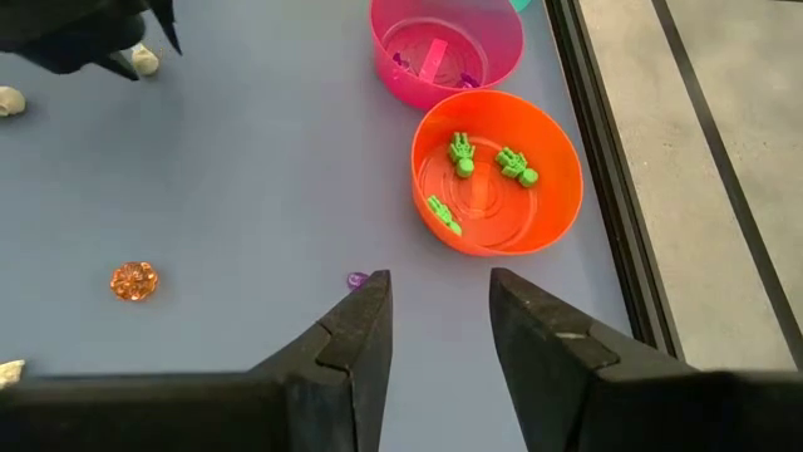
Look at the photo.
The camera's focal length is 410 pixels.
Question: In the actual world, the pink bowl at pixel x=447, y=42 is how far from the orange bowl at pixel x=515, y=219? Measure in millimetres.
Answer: 163 millimetres.

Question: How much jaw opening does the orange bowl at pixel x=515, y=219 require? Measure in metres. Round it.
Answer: 0.12 metres.

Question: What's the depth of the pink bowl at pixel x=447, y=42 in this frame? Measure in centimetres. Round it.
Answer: 35 centimetres.

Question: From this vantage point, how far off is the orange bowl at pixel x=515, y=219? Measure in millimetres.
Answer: 302 millimetres.

